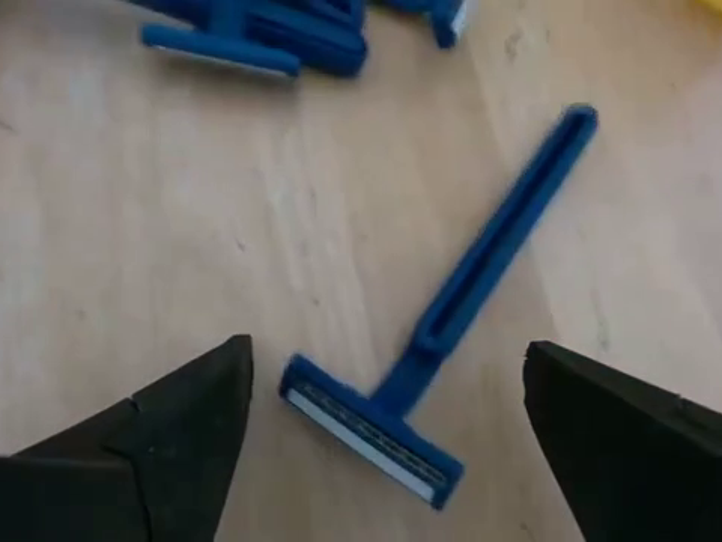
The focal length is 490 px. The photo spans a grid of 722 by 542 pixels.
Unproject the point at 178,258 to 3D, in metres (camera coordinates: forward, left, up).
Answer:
(0.110, 0.042, 0.003)

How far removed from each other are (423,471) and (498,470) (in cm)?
2.2

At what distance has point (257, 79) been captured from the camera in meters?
0.13

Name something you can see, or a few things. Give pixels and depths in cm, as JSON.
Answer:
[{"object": "blue razor", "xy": [455, 318], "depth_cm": 11.6}]

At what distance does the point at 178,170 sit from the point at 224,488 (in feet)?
0.24

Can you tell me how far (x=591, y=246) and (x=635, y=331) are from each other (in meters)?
0.03

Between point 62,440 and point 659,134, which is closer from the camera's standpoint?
point 62,440

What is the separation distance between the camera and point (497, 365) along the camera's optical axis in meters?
0.12

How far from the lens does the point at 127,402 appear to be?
0.07m

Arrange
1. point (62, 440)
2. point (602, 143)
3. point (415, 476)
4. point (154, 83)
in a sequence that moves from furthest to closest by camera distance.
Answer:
point (602, 143), point (154, 83), point (415, 476), point (62, 440)

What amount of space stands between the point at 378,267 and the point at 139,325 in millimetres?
57

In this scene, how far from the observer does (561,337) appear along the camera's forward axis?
0.12m

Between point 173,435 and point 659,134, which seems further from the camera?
point 659,134

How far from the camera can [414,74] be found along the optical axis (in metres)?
0.14

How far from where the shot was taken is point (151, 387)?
0.252ft

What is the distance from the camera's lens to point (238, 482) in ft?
0.33

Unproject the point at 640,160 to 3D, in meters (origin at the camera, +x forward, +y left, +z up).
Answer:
(0.146, -0.082, 0.033)

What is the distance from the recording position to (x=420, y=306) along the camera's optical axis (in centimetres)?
11.9
